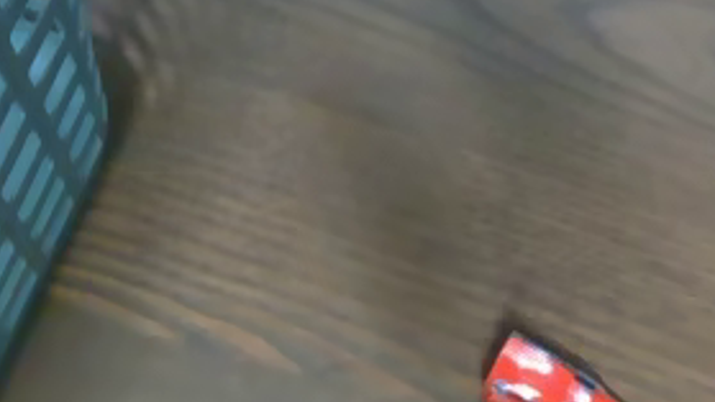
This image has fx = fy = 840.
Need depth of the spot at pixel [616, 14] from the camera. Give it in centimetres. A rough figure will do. Around 50 centimetres.
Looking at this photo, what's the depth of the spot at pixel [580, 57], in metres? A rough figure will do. Around 0.49 metres.
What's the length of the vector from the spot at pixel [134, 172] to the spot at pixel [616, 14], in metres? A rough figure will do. Around 0.29 metres.
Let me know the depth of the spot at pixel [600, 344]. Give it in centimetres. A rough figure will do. Around 42 centimetres.
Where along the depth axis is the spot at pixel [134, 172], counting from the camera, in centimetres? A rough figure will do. Around 45 centimetres.
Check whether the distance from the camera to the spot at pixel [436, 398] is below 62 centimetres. Yes.
